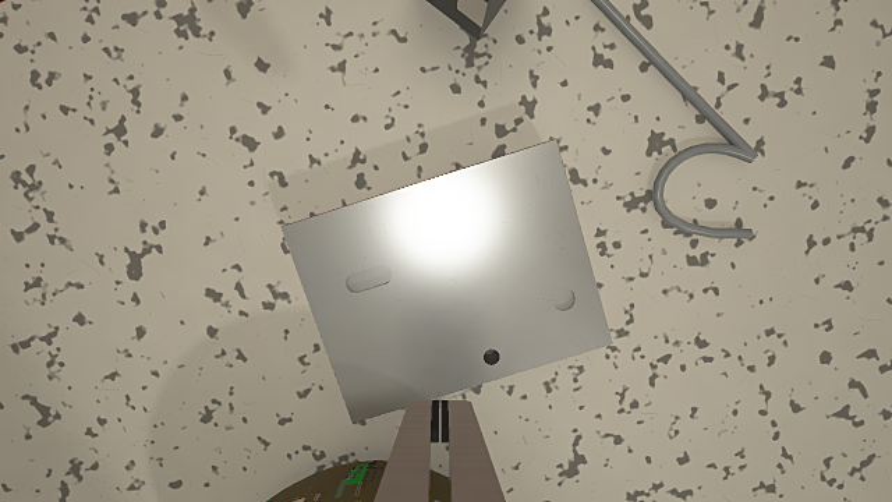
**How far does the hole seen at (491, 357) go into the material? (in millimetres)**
17

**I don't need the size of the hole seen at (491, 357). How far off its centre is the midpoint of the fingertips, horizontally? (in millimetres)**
40

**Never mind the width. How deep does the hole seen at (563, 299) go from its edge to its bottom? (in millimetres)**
3

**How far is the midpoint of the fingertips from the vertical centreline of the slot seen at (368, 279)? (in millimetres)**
42

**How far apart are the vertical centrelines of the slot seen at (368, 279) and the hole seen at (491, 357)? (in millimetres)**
80

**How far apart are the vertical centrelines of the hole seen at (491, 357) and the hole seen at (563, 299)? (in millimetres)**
51

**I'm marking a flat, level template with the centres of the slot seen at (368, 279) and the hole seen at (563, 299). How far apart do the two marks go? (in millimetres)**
107

